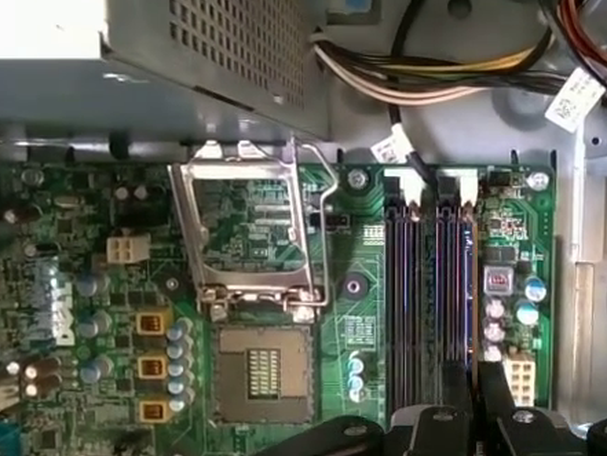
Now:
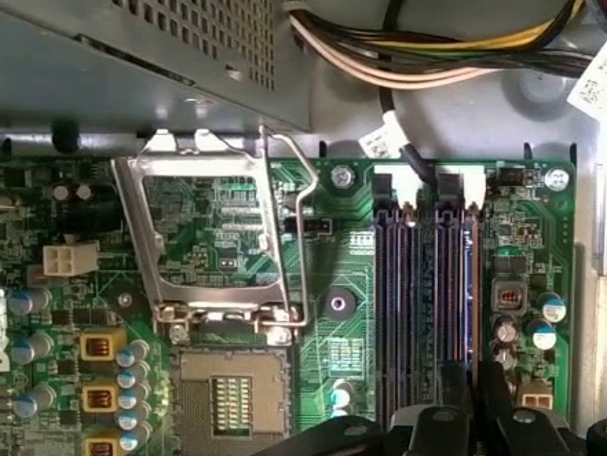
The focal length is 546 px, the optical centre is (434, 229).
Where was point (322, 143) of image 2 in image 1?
[340, 150]
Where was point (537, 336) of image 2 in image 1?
[522, 313]
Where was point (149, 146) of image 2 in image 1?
[200, 154]
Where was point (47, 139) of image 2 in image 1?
[105, 148]
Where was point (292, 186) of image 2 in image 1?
[314, 187]
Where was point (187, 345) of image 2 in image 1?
[226, 322]
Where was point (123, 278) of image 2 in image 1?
[170, 266]
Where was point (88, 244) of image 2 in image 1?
[142, 236]
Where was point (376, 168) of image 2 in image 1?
[386, 172]
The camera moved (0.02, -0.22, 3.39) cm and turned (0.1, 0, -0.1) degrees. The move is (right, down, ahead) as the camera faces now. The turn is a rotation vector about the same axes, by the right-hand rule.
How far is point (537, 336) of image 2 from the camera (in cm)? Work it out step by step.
Match in image 1: (522, 313)
Lens distortion: small
Without the rotation = (522, 313) rotated by (-0.1, 0, 0.1) degrees = (522, 314)
Parallax in y = 314 − 336 = -22 px
Pixels from centre = 314 − 229 = 85 px
Depth = (focal length × move down − pixels from centre × move ahead) / parallax = (546 × (-0.22) − 85 × 3.39) / (-22) = (-120.12 − 288.15) / (-22) = -408.27 / (-22) = 18.6 cm
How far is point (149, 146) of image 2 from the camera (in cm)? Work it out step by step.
Match in image 1: (200, 154)
Lens distortion: small
Without the rotation = (200, 154) rotated by (-0.1, 0, 0.1) degrees = (200, 155)
Parallax in x = 200 − 149 = 51 px
Pixels from centre = 200 − 434 = -234 px
Depth = (focal length × move right − pixels from centre × move ahead) / parallax = (546 × 0.02 − (-234) × 3.39) / 51 = (10.92 − (-793.26)) / 51 = 804.18 / 51 = 15.8 cm
